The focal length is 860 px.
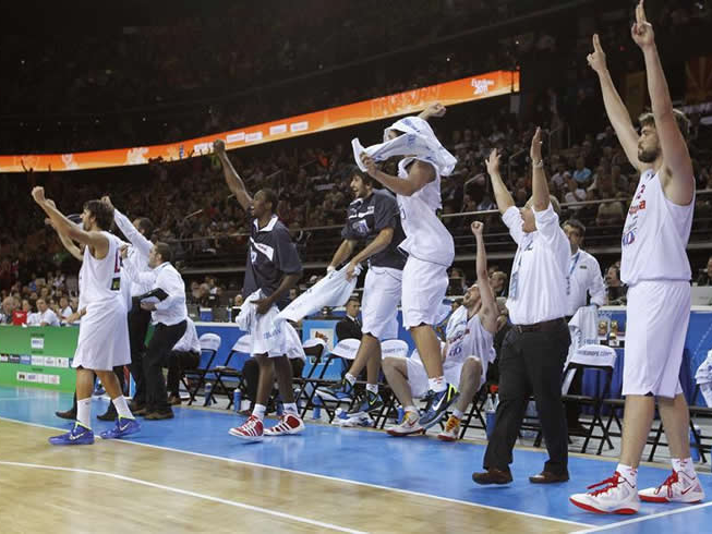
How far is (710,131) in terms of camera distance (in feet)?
54.2

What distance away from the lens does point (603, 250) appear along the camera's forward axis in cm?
1408

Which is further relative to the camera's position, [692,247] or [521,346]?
[692,247]

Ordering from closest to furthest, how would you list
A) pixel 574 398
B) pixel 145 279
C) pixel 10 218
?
pixel 574 398 < pixel 145 279 < pixel 10 218

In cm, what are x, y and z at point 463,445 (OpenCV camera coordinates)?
(91, 150, 721)

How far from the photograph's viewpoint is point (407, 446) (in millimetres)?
7117

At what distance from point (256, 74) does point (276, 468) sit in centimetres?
2447

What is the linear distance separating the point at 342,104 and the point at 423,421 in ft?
65.4

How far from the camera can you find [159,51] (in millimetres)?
34193

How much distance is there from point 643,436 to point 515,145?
14.9 meters

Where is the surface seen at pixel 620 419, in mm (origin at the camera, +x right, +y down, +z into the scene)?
(2917, 1675, 9428)

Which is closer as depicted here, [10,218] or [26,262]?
[26,262]

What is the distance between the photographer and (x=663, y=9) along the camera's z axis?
18.5 metres

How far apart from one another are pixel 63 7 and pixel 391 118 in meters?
15.1

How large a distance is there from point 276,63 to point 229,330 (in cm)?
1802

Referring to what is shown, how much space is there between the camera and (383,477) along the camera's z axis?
5769 mm

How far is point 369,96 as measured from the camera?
2508cm

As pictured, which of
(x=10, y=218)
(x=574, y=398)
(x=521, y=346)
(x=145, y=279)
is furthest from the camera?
(x=10, y=218)

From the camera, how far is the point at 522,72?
20857 mm

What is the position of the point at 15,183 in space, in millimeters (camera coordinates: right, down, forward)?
(-14274, -3500, 35947)

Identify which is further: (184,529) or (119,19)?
(119,19)

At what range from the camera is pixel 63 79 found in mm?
35226

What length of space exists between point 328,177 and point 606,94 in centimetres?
1910
